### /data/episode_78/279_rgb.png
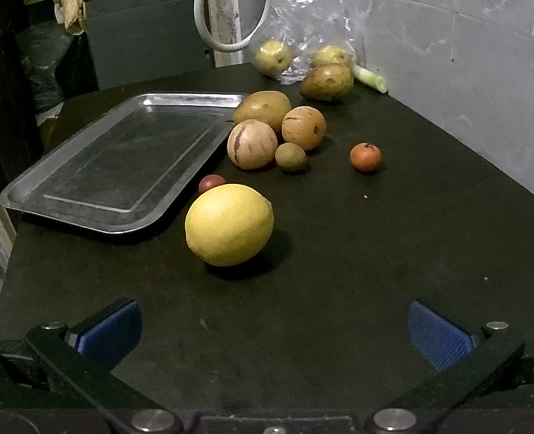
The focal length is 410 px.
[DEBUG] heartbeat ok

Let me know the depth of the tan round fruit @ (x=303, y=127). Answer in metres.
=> 0.405 meters
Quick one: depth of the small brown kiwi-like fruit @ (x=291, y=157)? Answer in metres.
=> 0.384 meters
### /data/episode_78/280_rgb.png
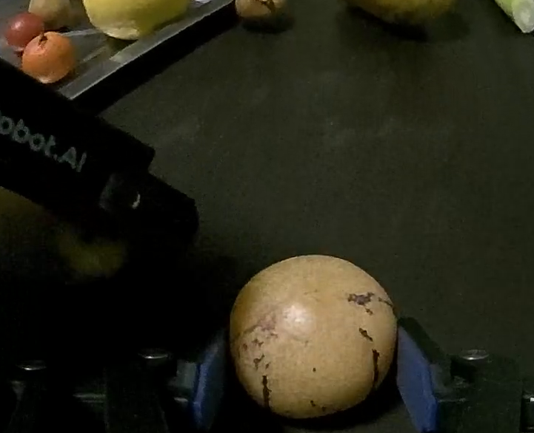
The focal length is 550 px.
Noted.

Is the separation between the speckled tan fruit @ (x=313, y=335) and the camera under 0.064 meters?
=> no
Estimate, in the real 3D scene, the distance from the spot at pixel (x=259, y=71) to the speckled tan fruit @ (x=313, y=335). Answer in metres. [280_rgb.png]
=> 0.190 meters
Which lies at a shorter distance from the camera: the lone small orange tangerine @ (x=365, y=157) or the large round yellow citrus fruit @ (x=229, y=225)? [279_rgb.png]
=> the large round yellow citrus fruit
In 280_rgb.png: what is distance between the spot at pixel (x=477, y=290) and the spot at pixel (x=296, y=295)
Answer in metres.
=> 0.089 meters
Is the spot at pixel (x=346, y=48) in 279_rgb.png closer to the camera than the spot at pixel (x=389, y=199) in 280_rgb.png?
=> no
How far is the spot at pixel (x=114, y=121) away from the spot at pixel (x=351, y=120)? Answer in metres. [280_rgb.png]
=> 0.112 meters
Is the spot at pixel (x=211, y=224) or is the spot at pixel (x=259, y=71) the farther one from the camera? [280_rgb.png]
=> the spot at pixel (x=259, y=71)
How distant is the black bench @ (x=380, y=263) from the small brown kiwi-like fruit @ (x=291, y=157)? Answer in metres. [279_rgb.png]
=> 0.144 meters
